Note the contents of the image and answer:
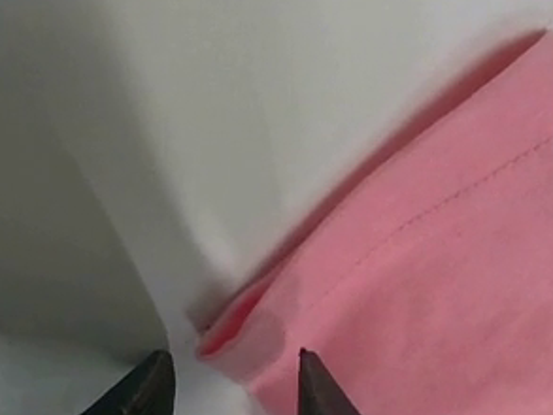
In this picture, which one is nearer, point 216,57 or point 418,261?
point 216,57

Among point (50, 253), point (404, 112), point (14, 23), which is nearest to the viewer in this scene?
point (14, 23)

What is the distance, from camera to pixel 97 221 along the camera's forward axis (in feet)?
0.392

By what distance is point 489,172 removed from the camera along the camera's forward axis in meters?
0.150

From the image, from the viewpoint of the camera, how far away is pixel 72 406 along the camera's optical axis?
0.139 m

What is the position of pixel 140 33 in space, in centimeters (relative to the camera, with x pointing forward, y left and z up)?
(10.6, 1.9, 2.4)

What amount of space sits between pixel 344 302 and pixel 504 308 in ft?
0.116

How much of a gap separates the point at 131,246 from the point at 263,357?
0.142ft

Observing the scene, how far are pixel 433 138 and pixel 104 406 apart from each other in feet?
0.256

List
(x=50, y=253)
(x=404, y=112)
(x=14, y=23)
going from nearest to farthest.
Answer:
(x=14, y=23), (x=50, y=253), (x=404, y=112)

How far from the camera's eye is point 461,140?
0.145 m

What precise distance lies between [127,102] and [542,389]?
0.365 feet

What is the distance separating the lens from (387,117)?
0.467 ft

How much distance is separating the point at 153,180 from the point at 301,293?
0.142 ft

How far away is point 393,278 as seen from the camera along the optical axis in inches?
6.15

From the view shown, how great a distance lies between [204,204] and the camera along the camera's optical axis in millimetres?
130

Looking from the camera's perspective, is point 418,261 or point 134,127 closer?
point 134,127

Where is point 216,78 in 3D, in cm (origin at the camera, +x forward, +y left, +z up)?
(11.7, 0.9, 2.0)

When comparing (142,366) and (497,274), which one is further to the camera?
(497,274)

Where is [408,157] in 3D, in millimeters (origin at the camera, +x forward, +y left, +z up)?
(144, -25, 9)

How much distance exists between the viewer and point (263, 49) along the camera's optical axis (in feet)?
0.391

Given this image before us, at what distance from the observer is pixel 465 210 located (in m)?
0.153

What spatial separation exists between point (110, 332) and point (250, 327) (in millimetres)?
28
